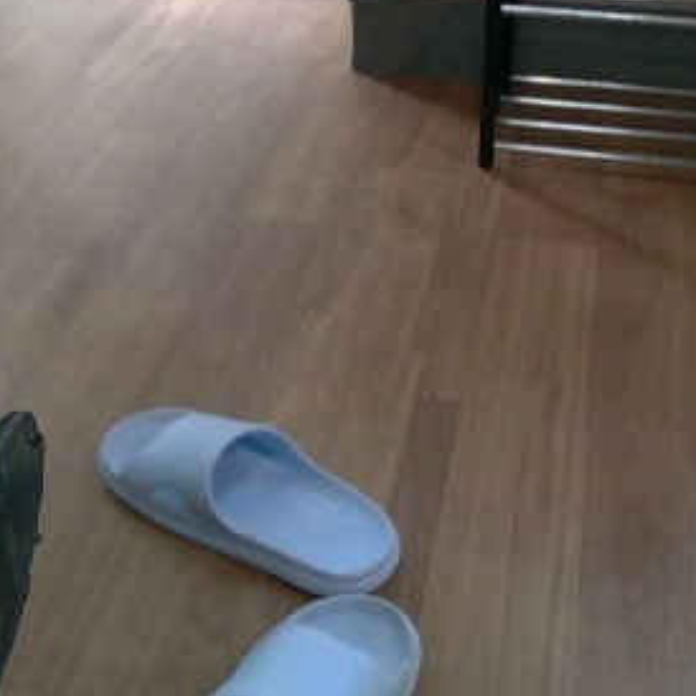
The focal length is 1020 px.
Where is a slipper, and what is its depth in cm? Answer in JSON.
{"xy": [247, 499], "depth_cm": 72.3}
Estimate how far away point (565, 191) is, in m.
1.100
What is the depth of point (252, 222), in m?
1.040
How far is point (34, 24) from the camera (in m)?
1.460
